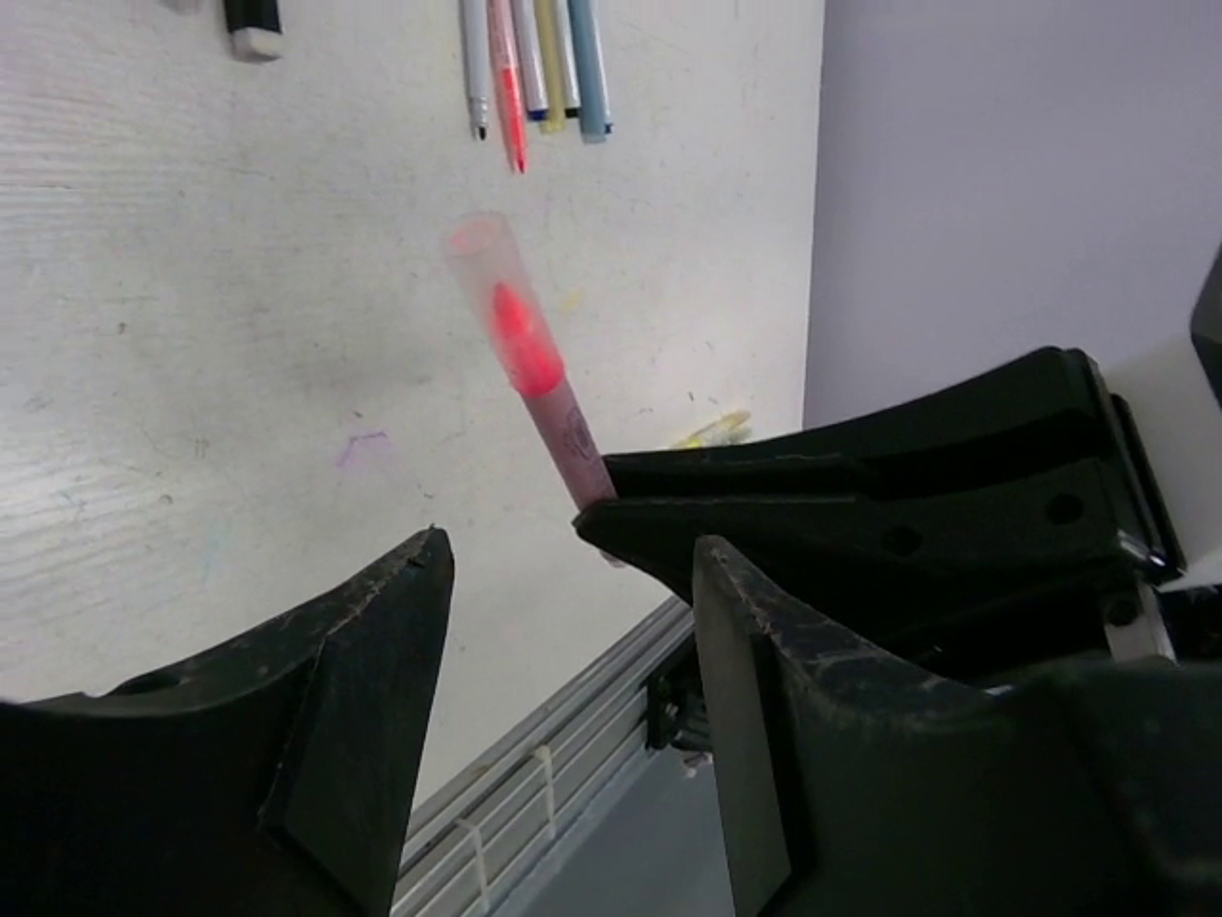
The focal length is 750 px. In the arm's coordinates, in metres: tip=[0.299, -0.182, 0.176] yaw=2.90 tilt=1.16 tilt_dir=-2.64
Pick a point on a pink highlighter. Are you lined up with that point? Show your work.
Pink highlighter: pixel (482, 249)
Going straight down, the gripper lands at: (134, 462)
Gap right in the image: about -0.011 m, after correcting for the viewing angle (in raw pixels, the point is right of the landing spot)
Gap up in the image: about 0.057 m
Image right, in the arm's axes = (cos(yaw), sin(yaw)) = (cos(2.90), sin(2.90)) = (-0.971, 0.239)
Image up, in the arm's axes = (-sin(yaw), cos(yaw)) = (-0.239, -0.971)
Move = gap right * image right + gap up * image up = -0.011 * (-0.971, 0.239) + 0.057 * (-0.239, -0.971) = (-0.003, -0.058) m
Goal = tip + move = (0.299, -0.182) + (-0.003, -0.058) = (0.296, -0.240) m
Length of the move = sqrt((-0.003)^2 + (-0.058)^2) = 0.058 m
Lined up (within 0.02 m)? 0.058 >= 0.02, so no
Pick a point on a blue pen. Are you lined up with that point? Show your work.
Blue pen: pixel (587, 46)
Going straight down, the gripper lands at: (134, 462)
Gap right in the image: about 0.237 m
Gap up in the image: about 0.175 m
Image right, in the arm's axes = (cos(yaw), sin(yaw)) = (cos(2.90), sin(2.90)) = (-0.971, 0.239)
Image up, in the arm's axes = (-sin(yaw), cos(yaw)) = (-0.239, -0.971)
Move = gap right * image right + gap up * image up = 0.237 * (-0.971, 0.239) + 0.175 * (-0.239, -0.971) = (-0.272, -0.113) m
Goal = tip + move = (0.299, -0.182) + (-0.272, -0.113) = (0.027, -0.295) m
Length of the move = sqrt((-0.272)^2 + (-0.113)^2) = 0.295 m
Lined up (within 0.02 m)? 0.295 >= 0.02, so no
